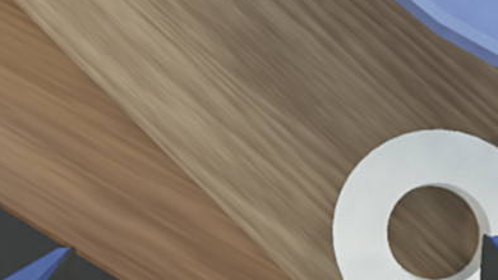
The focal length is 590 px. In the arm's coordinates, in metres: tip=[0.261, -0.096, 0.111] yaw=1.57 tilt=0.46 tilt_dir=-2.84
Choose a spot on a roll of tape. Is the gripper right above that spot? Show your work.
Roll of tape: pixel (489, 202)
Spot straight below the gripper: (304, 251)
Error right in the picture ≈ 0.061 m
Error up in the picture ≈ 0.015 m
Picture right, in the arm's axes = (cos(yaw), sin(yaw)) = (cos(1.57), sin(1.57)) = (0.001, 1.000)
Picture up, in the arm's axes = (-sin(yaw), cos(yaw)) = (-1.000, 0.001)
Move = error right × picture right + error up × picture up = 0.061 × (0.001, 1.000) + 0.015 × (-1.000, 0.001) = (-0.015, 0.061) m
Goal = tip + move = (0.261, -0.096) + (-0.015, 0.061) = (0.246, -0.035) m
Length of the move = √((-0.015)² + 0.061²) = 0.063 m
Lined up (within 0.02 m)? 0.063 ≥ 0.02, so no
